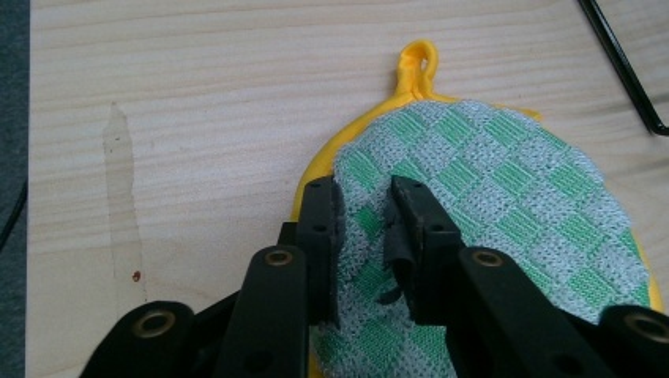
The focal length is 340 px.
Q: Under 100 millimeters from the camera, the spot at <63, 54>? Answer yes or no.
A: no
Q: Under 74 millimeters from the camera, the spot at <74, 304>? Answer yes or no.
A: no
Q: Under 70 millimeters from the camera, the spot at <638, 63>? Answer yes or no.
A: no
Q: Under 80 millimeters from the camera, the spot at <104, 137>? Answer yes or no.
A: no
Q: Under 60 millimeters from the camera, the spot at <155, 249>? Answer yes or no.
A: no
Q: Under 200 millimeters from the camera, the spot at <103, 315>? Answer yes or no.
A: yes
